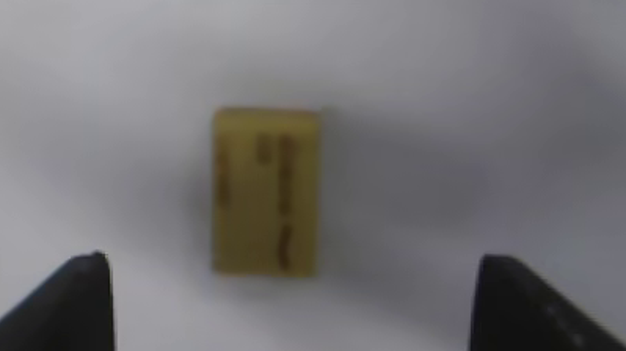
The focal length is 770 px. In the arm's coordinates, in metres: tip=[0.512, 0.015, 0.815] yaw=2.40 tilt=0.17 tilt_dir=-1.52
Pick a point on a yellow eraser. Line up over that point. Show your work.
Yellow eraser: at (267, 188)
Where the gripper would land: (304, 230)
Error right in the picture ≈ -0.007 m
Error up in the picture ≈ 0.008 m
Picture right, in the arm's axes = (cos(yaw), sin(yaw)) = (cos(2.40), sin(2.40)) = (-0.737, 0.675)
Picture up, in the arm's axes = (-sin(yaw), cos(yaw)) = (-0.675, -0.737)
Move = error right × picture right + error up × picture up = -0.007 × (-0.737, 0.675) + 0.008 × (-0.675, -0.737) = (0.000, -0.011) m
New position = tip + move = (0.512, 0.015) + (0.000, -0.011) = (0.512, 0.004) m
Distance to move = √(0.000² + (-0.011)²) = 0.011 m
Lined up already (within 0.02 m)? 0.011 < 0.02, so yes
